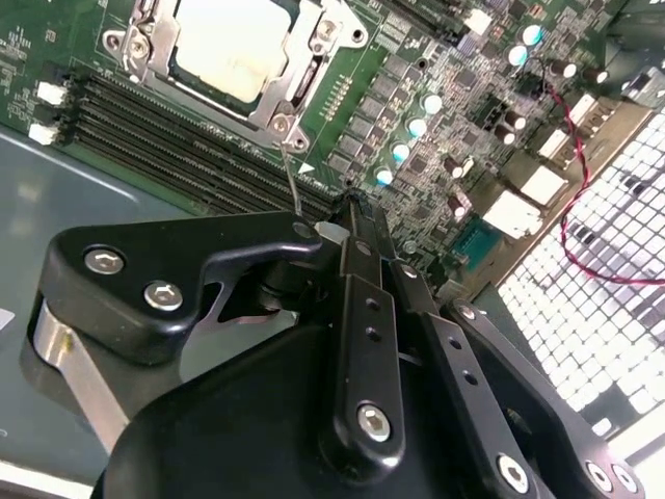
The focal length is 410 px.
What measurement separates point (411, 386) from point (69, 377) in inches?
2.61

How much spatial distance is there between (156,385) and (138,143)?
0.168 m

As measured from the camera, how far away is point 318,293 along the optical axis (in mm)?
114

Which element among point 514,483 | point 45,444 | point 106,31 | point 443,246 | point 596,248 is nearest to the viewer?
point 514,483

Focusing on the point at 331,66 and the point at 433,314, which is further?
the point at 331,66

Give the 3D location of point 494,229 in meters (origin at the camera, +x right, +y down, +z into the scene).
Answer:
(0.088, -0.009, 0.223)

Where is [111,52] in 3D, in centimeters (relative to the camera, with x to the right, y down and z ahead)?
(-10.0, -8.8, 18.5)

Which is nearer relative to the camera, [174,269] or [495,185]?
[174,269]

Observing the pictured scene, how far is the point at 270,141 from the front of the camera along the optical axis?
205mm

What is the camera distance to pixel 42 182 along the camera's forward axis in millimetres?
187

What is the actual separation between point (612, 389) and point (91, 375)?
0.149 metres

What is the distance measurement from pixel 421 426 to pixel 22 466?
89mm

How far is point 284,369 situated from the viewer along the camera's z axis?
7.5 cm

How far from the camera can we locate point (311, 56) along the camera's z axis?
0.600 ft

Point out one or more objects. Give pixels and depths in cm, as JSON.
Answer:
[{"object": "pale square cpu", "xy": [230, 47], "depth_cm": 17.9}, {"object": "thin socket lever", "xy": [292, 177], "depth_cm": 21.4}]

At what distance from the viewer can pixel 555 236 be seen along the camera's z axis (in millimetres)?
186

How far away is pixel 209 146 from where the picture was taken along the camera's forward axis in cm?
20.6

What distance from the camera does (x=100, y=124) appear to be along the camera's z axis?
199mm
